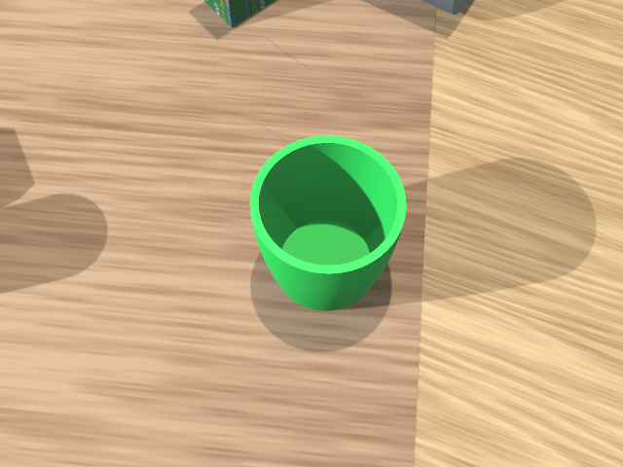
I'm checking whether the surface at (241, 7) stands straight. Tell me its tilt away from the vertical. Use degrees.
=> 0
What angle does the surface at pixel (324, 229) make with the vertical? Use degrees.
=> 90
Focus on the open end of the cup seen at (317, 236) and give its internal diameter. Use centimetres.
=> 5
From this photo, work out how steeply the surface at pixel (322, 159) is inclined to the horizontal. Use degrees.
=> 87
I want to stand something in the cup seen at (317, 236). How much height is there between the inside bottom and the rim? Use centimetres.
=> 5
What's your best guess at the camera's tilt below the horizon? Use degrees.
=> 64
